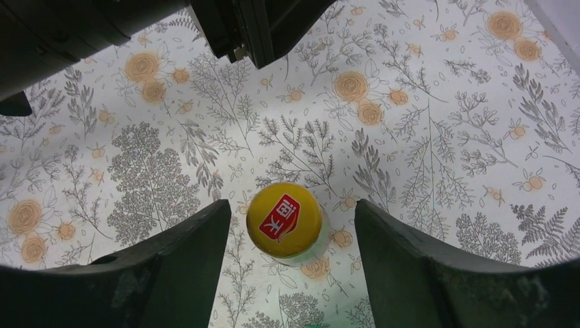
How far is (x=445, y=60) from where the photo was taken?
347 millimetres

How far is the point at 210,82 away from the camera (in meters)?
0.362

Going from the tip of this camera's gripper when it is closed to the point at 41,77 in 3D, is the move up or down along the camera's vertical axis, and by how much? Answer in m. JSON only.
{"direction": "up", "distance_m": 0.057}

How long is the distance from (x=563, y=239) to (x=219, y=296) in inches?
13.64

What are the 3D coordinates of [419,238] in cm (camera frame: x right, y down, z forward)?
(3.9, 2.2, 9.0)

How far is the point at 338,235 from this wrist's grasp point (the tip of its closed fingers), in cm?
17.1

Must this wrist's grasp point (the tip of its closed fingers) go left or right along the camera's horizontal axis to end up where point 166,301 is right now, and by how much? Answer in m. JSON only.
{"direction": "left", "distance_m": 0.032}

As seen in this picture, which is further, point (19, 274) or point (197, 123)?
point (197, 123)

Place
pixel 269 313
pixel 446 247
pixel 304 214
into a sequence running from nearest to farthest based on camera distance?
pixel 446 247
pixel 304 214
pixel 269 313

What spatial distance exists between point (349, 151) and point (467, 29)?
0.214 m

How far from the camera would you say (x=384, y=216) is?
0.370ft

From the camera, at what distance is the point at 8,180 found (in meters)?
0.347

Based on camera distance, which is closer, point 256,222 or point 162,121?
point 256,222

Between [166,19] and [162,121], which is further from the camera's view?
[166,19]

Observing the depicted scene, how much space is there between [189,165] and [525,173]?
1.190ft

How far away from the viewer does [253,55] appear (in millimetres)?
152

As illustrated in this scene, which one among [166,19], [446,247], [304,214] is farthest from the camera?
[166,19]

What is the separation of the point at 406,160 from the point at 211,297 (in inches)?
10.35

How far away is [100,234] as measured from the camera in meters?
0.323

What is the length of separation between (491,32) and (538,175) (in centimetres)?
17.9

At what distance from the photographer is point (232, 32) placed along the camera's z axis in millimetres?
145

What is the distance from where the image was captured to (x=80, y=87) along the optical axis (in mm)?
373

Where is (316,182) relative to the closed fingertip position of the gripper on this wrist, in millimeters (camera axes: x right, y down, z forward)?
(26, -2, 171)

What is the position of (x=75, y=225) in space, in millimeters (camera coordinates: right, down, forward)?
(-243, 65, 327)

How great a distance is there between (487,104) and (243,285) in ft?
1.085

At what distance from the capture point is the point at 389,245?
0.094m

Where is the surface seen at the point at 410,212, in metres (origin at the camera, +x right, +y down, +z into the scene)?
(0.122, 0.047, 0.306)
